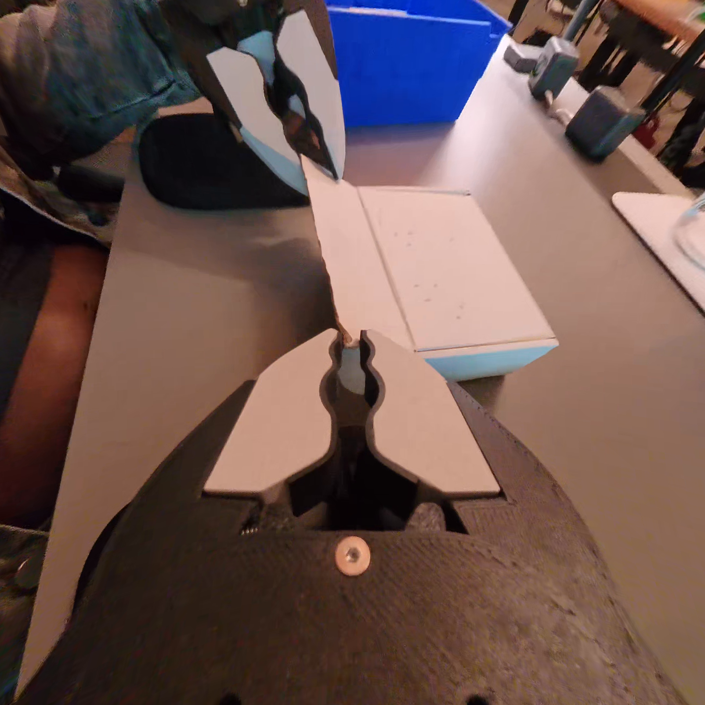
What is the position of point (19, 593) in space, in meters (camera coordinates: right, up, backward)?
(-0.196, -0.142, -0.174)

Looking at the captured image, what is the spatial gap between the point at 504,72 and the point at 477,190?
1.359 feet

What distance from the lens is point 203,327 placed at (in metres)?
0.212

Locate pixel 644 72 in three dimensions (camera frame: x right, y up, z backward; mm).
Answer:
(2685, 2570, -2719)

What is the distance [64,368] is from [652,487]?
1.353ft

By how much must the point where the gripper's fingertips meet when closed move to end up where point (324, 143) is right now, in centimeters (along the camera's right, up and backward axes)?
(-1.8, 13.3, -5.5)

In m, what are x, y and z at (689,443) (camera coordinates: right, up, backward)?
(0.272, -0.073, -0.239)

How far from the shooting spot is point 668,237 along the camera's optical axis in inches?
14.79

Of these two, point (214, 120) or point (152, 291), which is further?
point (214, 120)

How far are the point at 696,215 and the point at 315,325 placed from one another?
0.558 m

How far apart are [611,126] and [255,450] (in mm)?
627

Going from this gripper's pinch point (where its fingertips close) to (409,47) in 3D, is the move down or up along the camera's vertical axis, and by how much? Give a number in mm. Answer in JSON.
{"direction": "up", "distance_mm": 318}

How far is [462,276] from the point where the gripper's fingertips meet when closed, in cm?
10.5

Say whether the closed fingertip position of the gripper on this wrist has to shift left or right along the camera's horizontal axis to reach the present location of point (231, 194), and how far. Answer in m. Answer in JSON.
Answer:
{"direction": "left", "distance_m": 0.106}

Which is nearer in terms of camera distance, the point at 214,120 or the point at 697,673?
the point at 697,673

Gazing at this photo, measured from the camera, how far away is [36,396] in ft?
0.587

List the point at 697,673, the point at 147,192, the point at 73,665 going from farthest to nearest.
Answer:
the point at 147,192 > the point at 697,673 > the point at 73,665

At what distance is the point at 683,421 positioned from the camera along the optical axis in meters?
0.249

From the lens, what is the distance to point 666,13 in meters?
1.247

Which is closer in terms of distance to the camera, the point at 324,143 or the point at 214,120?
the point at 324,143

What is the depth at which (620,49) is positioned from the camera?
7.249 feet

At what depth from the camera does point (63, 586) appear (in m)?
0.138

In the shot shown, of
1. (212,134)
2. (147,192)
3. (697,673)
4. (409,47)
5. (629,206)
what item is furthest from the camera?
(629,206)

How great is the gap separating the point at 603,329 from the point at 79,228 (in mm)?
470

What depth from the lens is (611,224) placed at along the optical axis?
0.374 m

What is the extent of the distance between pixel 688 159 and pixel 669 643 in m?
2.809

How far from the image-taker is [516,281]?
21.0cm
